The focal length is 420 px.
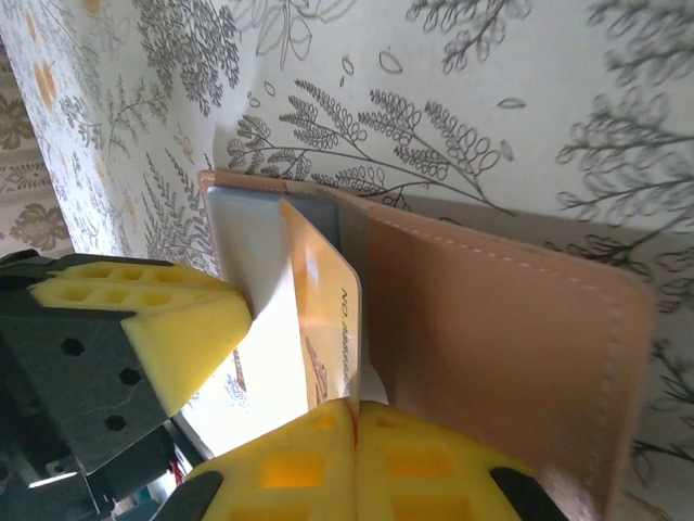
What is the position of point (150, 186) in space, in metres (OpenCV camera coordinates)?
(-0.112, -0.041, 0.236)

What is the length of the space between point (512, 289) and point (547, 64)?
0.125 feet

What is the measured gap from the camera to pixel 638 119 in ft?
0.20

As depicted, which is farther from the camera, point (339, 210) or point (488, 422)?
point (339, 210)

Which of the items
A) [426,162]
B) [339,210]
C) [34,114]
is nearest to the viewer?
[426,162]

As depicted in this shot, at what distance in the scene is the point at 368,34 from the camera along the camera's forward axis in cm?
9.1

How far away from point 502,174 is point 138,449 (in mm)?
443

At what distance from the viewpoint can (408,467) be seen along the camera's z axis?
0.07 m

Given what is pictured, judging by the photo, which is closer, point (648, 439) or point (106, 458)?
point (648, 439)

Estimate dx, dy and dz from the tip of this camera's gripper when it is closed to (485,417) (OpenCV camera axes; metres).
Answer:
(0.028, -0.002, -0.002)

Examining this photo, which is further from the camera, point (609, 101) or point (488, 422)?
point (488, 422)

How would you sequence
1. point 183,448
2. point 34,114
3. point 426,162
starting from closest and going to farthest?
1. point 426,162
2. point 183,448
3. point 34,114

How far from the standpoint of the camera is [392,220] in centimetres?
9.8

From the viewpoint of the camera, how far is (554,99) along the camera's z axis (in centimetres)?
6.8

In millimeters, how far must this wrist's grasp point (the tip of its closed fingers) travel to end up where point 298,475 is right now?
25

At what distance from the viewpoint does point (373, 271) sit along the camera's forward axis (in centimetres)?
10.8

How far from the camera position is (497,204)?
0.08 m

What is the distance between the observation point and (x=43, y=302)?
124 millimetres

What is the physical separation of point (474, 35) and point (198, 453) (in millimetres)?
397

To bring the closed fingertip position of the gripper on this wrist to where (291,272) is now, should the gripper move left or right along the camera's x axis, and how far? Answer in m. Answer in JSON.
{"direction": "left", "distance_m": 0.019}

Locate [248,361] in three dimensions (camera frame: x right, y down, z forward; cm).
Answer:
(-4.2, 4.2, 17.5)

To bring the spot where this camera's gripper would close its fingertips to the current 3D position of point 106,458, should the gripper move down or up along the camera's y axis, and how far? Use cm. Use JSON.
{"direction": "down", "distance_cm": 2.7}

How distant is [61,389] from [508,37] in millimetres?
143

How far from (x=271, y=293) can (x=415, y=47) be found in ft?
0.28

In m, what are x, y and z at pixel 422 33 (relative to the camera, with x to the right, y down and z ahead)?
(0.014, -0.044, 0.082)

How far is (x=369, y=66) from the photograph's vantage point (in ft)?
0.31

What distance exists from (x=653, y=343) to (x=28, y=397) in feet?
0.53
